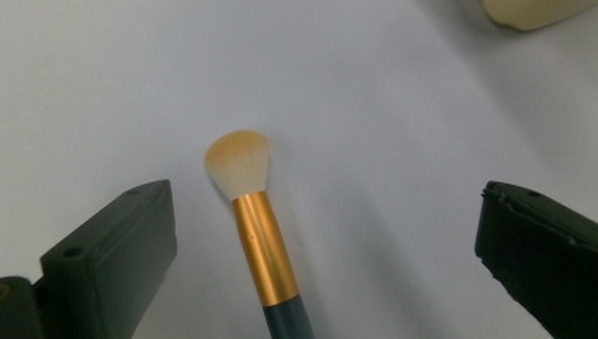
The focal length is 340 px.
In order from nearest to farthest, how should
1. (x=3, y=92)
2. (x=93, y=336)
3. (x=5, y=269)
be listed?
(x=93, y=336) → (x=5, y=269) → (x=3, y=92)

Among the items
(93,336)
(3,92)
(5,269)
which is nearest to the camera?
(93,336)

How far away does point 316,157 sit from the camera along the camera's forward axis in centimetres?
16.6

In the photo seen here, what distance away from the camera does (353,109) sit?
0.171 meters

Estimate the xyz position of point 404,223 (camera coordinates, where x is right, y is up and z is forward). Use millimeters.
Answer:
(49, -25, 158)

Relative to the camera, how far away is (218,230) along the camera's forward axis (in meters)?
0.160

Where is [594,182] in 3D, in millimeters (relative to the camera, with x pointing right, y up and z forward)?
(139, -6, 159)

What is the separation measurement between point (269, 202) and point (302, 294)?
45 millimetres

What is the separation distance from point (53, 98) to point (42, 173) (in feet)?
0.133

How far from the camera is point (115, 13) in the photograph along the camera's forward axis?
0.614ft

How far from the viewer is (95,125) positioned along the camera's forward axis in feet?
0.569

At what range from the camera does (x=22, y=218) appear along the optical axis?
16.4 cm

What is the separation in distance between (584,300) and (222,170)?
0.122m

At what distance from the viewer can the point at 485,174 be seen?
162 mm

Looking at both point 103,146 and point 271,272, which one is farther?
point 103,146

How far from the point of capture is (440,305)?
0.492ft

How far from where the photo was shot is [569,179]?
0.160 metres

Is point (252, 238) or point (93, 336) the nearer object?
point (93, 336)

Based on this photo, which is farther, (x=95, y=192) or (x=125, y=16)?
(x=125, y=16)

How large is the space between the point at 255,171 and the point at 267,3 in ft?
0.331

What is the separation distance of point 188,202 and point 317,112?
7.8 centimetres

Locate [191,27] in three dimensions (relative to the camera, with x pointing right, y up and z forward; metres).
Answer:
(-0.059, 0.078, 0.184)

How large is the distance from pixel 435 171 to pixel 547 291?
95mm
